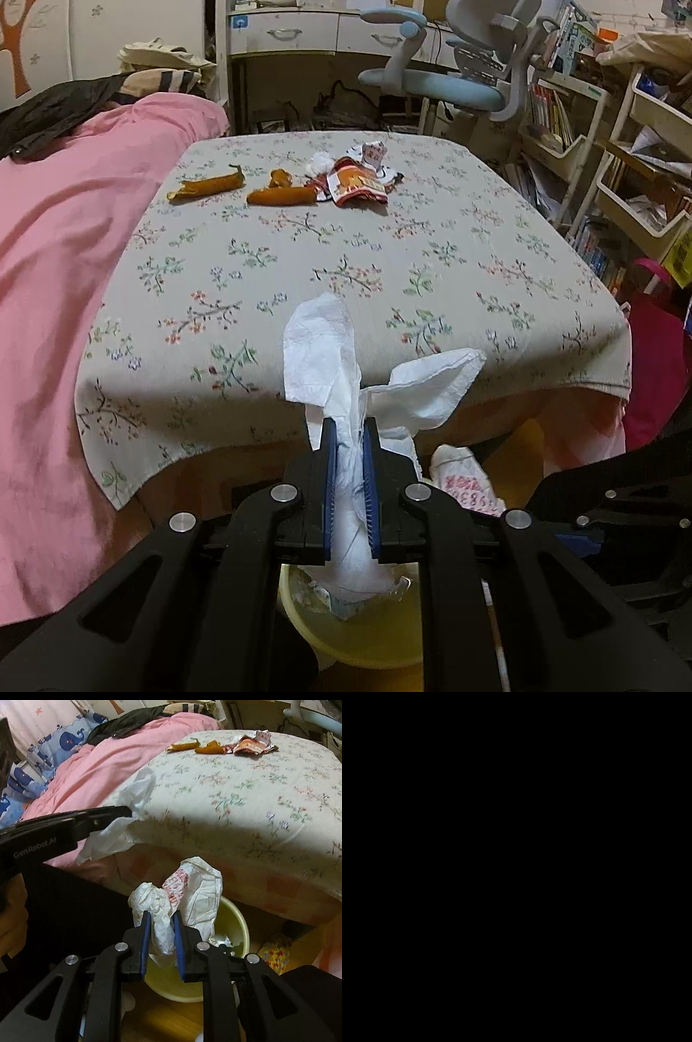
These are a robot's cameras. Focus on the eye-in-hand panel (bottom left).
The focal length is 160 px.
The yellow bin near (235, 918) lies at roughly 273 millimetres from the camera.
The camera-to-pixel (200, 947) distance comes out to 74 millimetres.
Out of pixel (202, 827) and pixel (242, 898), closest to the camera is pixel (202, 827).
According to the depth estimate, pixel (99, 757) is 366 millimetres from the camera.
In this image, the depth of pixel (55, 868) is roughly 244 millimetres.
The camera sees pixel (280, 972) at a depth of 306 millimetres.
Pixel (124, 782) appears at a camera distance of 313 millimetres.
